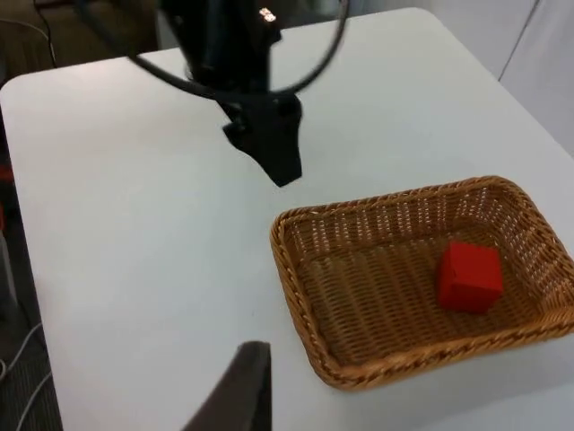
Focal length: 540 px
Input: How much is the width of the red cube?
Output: ~6.3 centimeters
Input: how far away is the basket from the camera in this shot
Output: ~60.3 centimeters
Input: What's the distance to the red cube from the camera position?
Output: ~53.7 centimeters
